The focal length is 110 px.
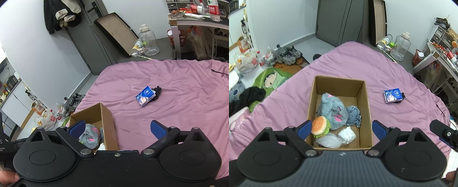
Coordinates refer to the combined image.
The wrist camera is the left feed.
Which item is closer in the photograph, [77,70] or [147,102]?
[147,102]

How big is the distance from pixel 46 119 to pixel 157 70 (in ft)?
4.86

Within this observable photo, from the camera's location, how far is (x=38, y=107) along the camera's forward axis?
4.973 ft

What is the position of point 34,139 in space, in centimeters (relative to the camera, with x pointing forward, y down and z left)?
(6.2, 3.7, 6.8)

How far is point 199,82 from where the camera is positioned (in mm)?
357

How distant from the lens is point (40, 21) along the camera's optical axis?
0.91m

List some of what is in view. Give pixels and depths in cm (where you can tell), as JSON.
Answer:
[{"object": "grey plush toy", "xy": [89, 138], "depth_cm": 36.0}, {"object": "open cardboard box", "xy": [109, 122], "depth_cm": 36.0}, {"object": "cluttered desk", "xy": [197, 18]}, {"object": "blue packet", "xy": [146, 98], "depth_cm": 41.0}]

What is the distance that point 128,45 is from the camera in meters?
0.88

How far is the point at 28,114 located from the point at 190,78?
2877 millimetres

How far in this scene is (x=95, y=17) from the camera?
1.01 metres

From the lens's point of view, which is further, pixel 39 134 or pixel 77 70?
pixel 77 70

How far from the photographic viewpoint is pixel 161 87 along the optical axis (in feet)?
1.44

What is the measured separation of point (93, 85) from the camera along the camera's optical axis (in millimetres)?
679

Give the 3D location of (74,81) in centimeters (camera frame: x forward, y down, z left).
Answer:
(160.5, -21.6, 68.6)

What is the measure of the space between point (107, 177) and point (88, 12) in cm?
137.9

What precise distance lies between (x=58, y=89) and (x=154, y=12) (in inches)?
60.24

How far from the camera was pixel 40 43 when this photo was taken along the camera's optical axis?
1.04 m
